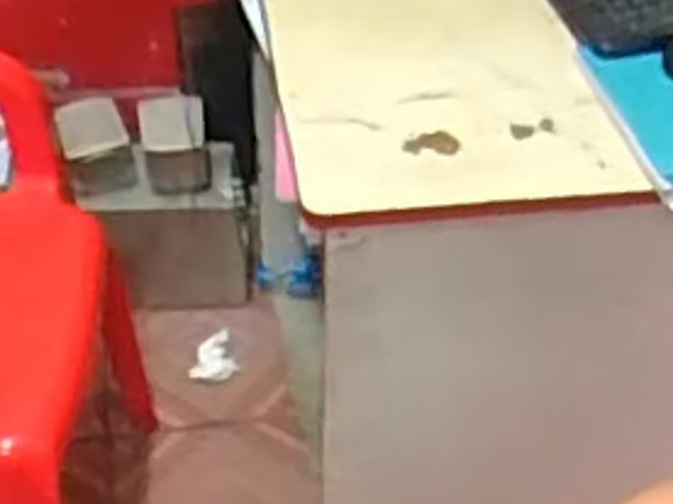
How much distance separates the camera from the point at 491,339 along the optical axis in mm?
1306

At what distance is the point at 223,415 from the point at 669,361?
78.4cm

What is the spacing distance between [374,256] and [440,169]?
9.6 cm

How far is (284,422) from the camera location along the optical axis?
6.418 ft

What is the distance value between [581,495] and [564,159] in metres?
0.457

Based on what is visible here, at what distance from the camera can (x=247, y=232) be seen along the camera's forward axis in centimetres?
203.0

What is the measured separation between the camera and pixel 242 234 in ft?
6.672

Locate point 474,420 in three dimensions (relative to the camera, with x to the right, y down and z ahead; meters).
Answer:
(0.141, 0.173, 1.388)

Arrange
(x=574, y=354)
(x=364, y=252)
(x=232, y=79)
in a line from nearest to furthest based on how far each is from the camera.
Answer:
(x=364, y=252), (x=574, y=354), (x=232, y=79)

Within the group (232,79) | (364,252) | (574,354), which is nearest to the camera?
(364,252)

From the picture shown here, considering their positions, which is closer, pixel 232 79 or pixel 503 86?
pixel 503 86

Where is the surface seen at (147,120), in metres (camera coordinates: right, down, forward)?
(-0.255, -0.178, 1.893)

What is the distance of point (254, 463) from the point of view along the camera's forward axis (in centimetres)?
191.3

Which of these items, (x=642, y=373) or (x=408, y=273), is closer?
(x=408, y=273)

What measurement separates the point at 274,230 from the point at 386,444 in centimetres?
70.0

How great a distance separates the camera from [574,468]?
145.3cm

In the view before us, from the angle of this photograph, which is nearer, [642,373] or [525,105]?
[525,105]

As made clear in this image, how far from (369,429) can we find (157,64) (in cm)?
111.4

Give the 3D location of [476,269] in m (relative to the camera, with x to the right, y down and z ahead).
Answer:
(0.127, 0.015, 1.228)

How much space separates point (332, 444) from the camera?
139.6cm

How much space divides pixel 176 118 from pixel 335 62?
680mm

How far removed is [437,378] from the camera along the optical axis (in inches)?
52.80

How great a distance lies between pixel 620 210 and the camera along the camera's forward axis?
1188 mm
